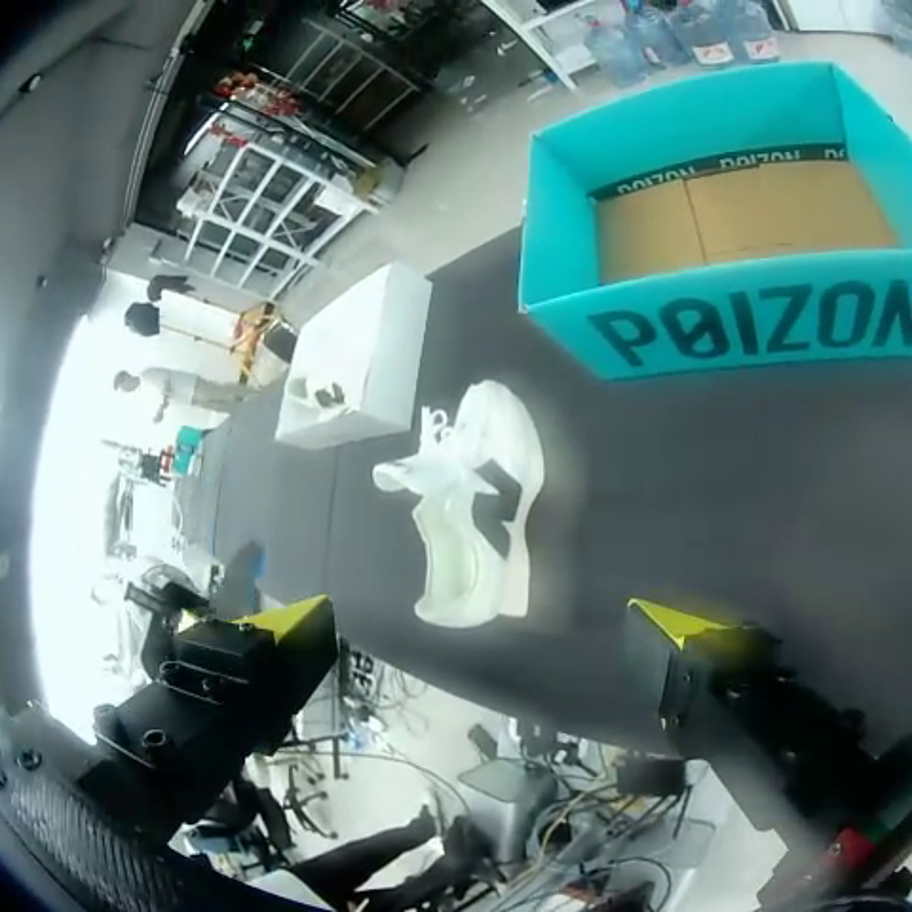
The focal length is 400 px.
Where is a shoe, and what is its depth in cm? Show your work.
Pixel: (474, 470)
Edge pixels: (441, 411), (507, 615)
Apparent span = sqrt((507 - 441)^2 + (615 - 411)^2) = 214 px
Actual span: about 24.2 cm
Distance from the camera = focal length * actual span / apparent span = 400 * 24.2 / 214 = 45.2 cm
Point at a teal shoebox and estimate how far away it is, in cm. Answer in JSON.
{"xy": [749, 217], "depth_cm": 32.7}
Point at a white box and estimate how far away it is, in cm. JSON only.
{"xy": [360, 346], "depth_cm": 68.3}
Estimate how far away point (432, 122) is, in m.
2.858
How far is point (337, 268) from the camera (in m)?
3.260
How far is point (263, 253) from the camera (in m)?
3.616
